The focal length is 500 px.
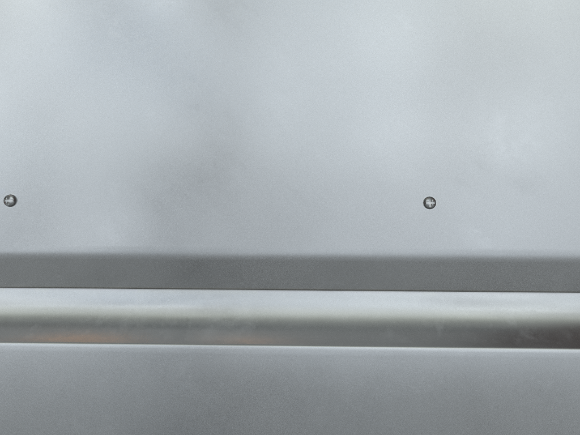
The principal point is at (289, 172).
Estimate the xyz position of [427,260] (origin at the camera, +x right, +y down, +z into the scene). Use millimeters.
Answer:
(91, 59, 333)

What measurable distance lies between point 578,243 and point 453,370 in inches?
4.6

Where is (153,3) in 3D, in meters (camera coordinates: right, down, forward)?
(-0.10, -0.12, 0.35)

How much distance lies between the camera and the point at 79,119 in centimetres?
35

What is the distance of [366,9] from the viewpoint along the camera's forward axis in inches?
13.8

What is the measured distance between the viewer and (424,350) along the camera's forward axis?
0.32 m

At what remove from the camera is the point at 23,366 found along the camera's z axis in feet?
1.05

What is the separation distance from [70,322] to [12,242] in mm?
67

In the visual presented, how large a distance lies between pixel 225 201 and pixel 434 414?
189 millimetres

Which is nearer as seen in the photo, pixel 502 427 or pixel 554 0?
pixel 502 427

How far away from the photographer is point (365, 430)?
0.31 meters

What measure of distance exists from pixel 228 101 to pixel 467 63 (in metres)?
0.17

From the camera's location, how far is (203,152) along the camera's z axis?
342 millimetres

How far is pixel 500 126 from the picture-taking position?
0.34 m

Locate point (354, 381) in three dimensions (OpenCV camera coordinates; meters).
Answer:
(0.04, 0.13, 0.32)

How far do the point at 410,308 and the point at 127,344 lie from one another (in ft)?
0.61

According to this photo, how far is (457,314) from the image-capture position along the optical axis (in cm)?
33

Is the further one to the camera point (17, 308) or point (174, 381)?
point (17, 308)

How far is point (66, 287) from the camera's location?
341mm

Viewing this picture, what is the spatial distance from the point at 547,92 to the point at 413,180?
0.11 m
